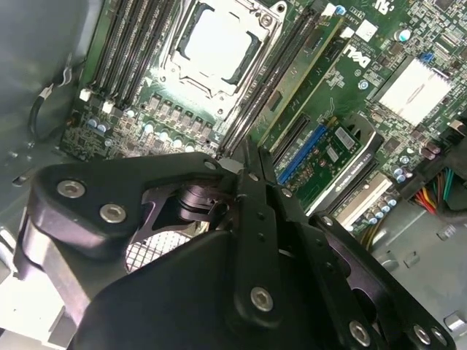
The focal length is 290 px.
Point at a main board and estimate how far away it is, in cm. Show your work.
Position in the image: (349, 87)
Edges: (74, 116), (457, 116)
Size in pixels = 457 - 74 = 383 px
Physical size ~ 34.7 cm
Depth = focal length * physical size / size in pixels = 290 * 34.7 / 383 = 26.3 cm
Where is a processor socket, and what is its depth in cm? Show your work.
Position in the image: (221, 41)
Edges: (178, 19), (262, 65)
Size in pixels = sqrt((262 - 178)**2 + (65 - 19)**2) = 96 px
Physical size ~ 7.5 cm
Depth = focal length * physical size / size in pixels = 290 * 7.5 / 96 = 22.7 cm
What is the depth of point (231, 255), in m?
0.078
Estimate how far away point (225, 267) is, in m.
0.077
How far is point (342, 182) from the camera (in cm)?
21.2
